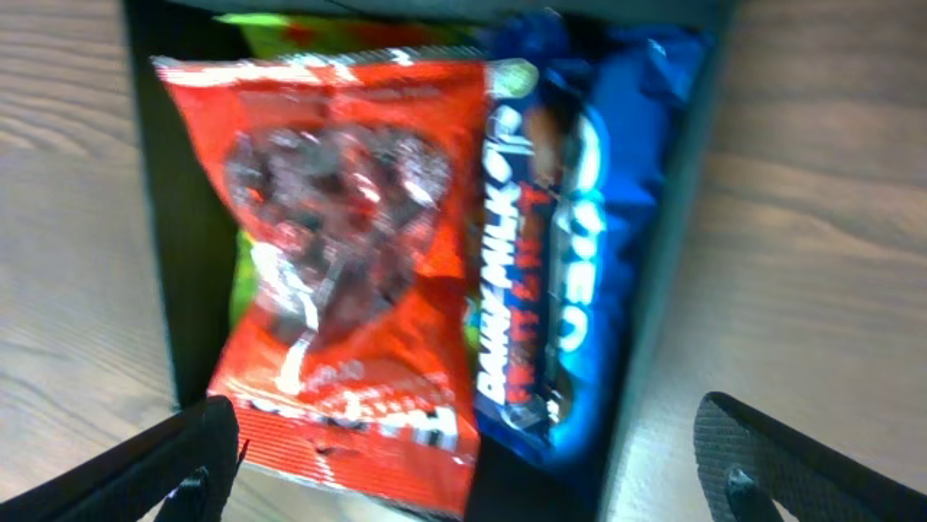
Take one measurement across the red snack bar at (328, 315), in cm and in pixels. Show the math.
True size ≈ 15.2 cm
Edge pixels: (320, 58), (335, 487)
Apparent size = sqrt((335 - 320)^2 + (487 - 58)^2) = 429 px
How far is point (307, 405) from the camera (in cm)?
16.9
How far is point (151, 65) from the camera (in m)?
0.175
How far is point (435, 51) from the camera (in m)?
0.150
